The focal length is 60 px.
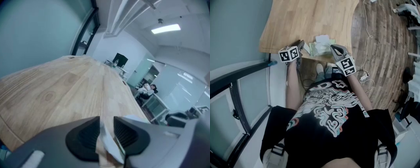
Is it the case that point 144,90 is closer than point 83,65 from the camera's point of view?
No

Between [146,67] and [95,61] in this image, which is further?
[146,67]

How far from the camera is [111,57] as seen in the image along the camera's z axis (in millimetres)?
3197

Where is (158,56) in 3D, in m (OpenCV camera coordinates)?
(3.589, -1.960, 2.932)

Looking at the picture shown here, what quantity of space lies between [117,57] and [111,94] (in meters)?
2.577

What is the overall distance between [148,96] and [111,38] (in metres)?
3.367

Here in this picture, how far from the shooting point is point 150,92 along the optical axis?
6.199 ft

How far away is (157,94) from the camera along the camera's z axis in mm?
2288

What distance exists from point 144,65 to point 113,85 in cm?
410.1

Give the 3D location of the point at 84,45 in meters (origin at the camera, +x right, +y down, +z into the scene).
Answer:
(-0.659, -1.249, 1.712)

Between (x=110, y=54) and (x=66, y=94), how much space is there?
3400mm

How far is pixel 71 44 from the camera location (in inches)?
42.10

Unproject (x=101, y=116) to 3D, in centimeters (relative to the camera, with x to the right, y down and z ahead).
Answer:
(-1.1, 11.5, 18.8)

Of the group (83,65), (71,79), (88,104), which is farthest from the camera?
(83,65)

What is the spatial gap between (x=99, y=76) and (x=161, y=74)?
3782mm

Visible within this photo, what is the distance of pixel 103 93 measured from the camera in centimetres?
31.6

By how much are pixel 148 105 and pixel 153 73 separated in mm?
2318

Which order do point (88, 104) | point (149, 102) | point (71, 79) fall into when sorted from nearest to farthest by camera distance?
point (88, 104) → point (71, 79) → point (149, 102)

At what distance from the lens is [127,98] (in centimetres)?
39.6

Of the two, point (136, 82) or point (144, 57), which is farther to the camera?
point (136, 82)

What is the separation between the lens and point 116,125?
90mm

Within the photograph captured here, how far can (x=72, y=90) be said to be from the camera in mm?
229

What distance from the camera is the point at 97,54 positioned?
3067 millimetres
